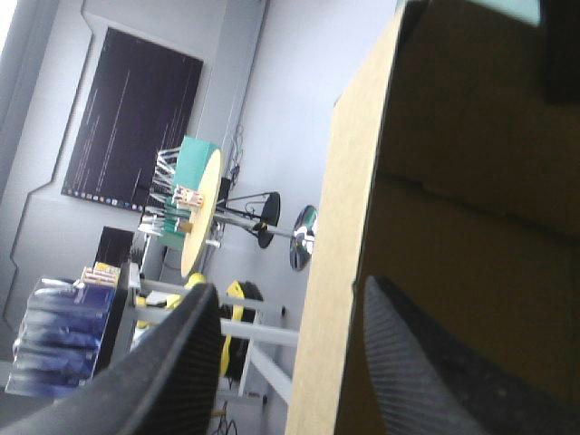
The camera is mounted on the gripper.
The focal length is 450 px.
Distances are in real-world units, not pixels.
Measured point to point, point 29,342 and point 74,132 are 4.3 m apart.
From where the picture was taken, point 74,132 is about 6.1 m away.
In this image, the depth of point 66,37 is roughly 6.1 m.
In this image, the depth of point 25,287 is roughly 5.9 m.
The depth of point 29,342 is 2.4 m.
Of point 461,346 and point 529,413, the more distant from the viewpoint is point 461,346.
